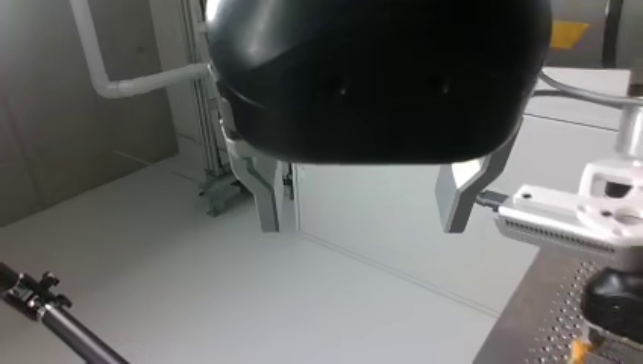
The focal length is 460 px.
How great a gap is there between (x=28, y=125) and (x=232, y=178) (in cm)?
95.6

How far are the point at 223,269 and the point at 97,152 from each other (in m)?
1.102

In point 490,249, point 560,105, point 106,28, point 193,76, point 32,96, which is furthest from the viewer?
point 106,28

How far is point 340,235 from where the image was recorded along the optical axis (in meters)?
1.834

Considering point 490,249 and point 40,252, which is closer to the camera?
point 490,249

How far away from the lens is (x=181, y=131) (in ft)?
8.556

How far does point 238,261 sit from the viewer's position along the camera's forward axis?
183.1 centimetres

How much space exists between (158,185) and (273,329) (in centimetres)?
124.9

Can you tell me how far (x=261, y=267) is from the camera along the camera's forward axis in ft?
5.891

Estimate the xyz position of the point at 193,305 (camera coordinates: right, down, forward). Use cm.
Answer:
(-46.4, 39.8, 162.2)

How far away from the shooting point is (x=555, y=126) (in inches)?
47.55

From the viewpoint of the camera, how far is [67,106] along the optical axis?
7.241 ft

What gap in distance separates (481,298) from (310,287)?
1.955 feet

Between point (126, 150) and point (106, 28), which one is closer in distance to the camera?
point (106, 28)

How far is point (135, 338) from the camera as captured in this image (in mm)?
1497

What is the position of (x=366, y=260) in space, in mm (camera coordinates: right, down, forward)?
(159, 266, 1802)

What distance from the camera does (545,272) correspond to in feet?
2.197

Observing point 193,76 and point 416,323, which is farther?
point 193,76

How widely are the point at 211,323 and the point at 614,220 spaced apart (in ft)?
4.776

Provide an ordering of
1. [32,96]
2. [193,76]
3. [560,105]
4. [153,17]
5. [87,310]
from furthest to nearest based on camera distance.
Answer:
[153,17], [32,96], [193,76], [87,310], [560,105]

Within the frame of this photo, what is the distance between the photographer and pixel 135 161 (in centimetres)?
257.3

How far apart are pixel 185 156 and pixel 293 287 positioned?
1.336 m

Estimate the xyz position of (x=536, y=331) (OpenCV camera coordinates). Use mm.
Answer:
(258, 171, 568)
